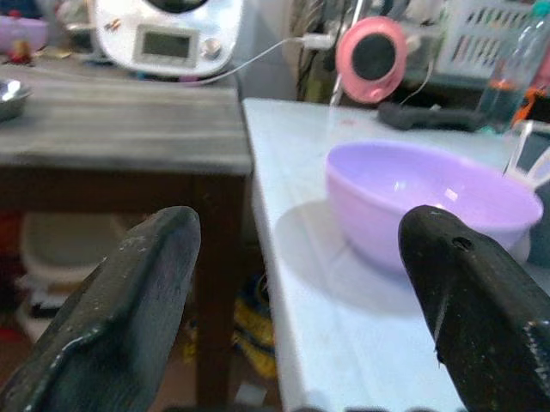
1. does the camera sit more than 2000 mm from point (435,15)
No
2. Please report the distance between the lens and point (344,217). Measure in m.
0.243 m, roughly.
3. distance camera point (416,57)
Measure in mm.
742 mm or so.
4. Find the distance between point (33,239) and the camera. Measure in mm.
Maybe 843 mm.
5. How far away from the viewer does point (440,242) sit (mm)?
I'd say 81 mm.
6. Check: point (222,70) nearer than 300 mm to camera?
No
